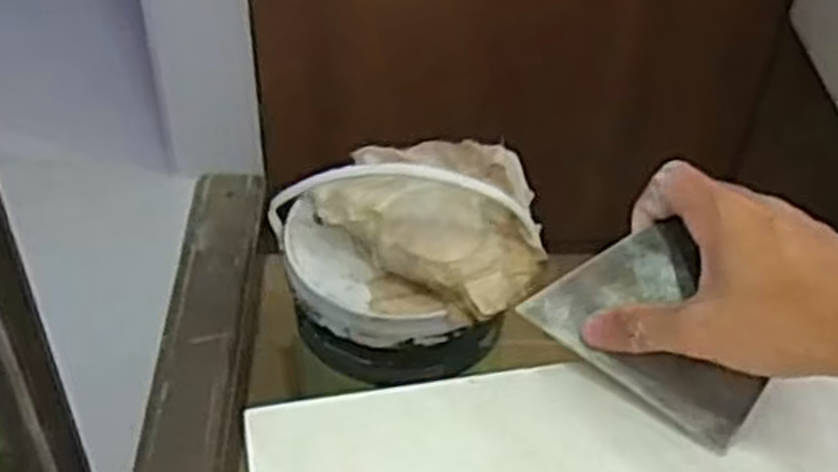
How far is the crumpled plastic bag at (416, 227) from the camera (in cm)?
74.4
